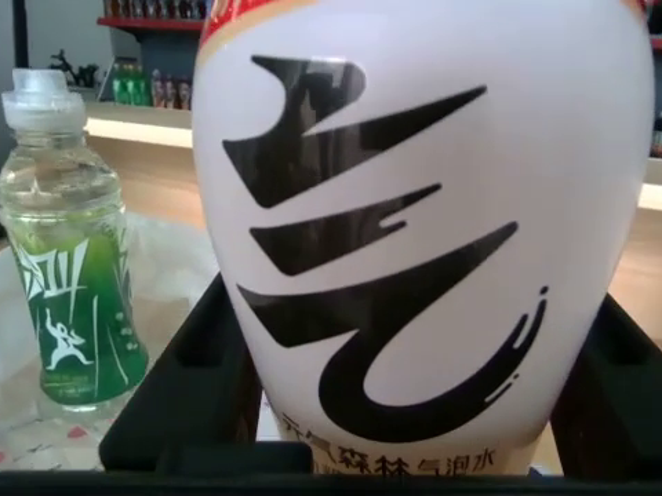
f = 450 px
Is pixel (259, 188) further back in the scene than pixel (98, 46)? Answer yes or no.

No

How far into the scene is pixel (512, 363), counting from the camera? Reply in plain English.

I'd say 67 millimeters.

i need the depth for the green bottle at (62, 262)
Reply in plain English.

286 millimeters, roughly.

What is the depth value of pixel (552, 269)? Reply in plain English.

About 60 millimeters from the camera.

